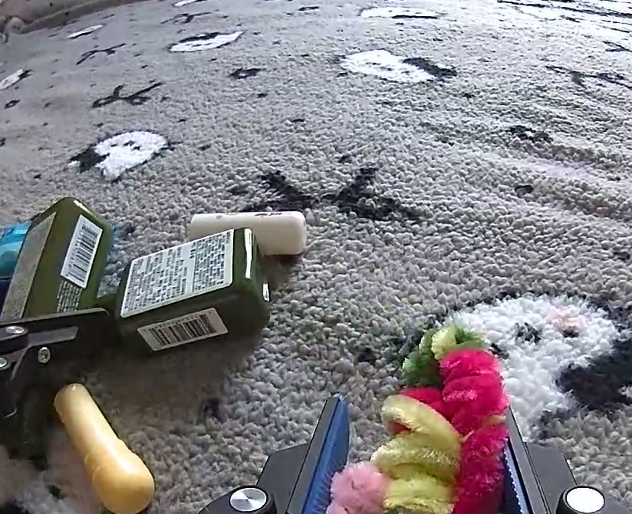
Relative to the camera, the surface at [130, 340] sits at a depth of 0.180 m.
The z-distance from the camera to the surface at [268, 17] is 0.552 m.
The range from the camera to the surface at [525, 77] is 0.349 m.
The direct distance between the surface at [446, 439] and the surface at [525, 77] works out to 0.351 m.
